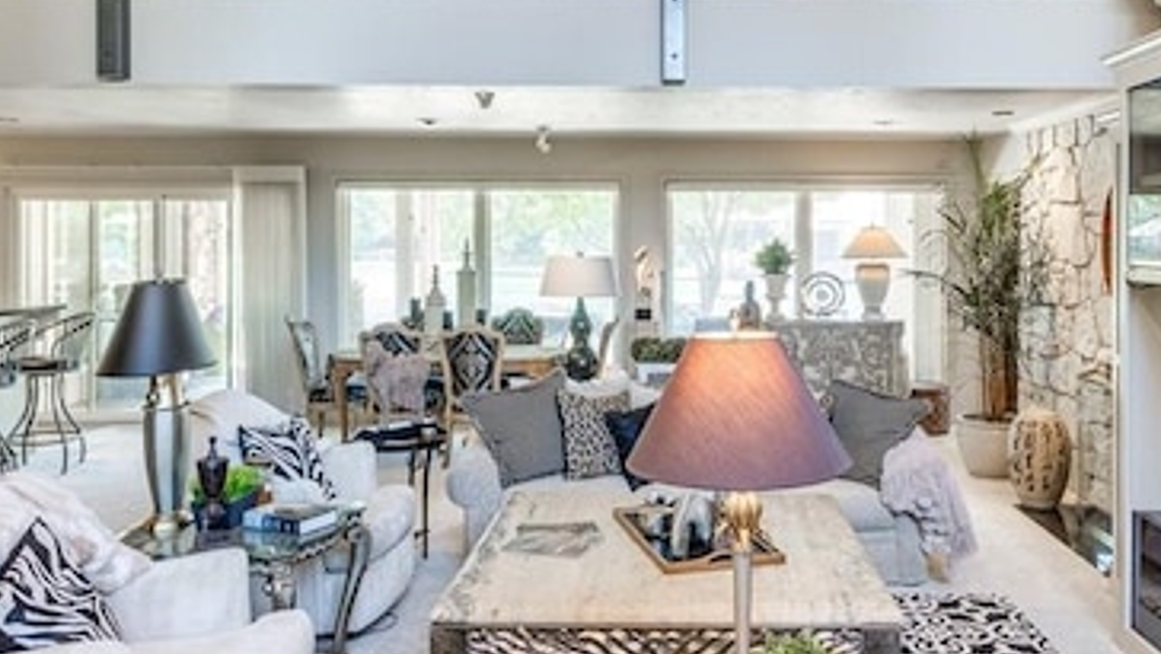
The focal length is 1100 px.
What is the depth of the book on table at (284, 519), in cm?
370.3
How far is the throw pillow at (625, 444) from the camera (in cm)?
495.7
